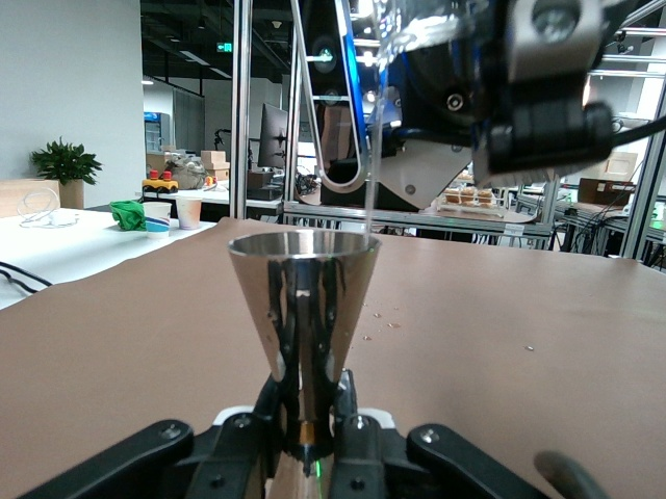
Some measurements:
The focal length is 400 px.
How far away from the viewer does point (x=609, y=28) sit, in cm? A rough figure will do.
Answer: Roughly 15 cm.
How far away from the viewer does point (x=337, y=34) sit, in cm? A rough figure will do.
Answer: Roughly 21 cm.
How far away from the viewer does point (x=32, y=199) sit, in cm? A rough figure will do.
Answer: Roughly 115 cm.
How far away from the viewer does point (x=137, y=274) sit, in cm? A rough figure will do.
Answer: Roughly 69 cm.
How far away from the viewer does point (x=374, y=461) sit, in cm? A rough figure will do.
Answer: Roughly 9 cm.
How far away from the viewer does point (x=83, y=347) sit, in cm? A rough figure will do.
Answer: Roughly 44 cm.
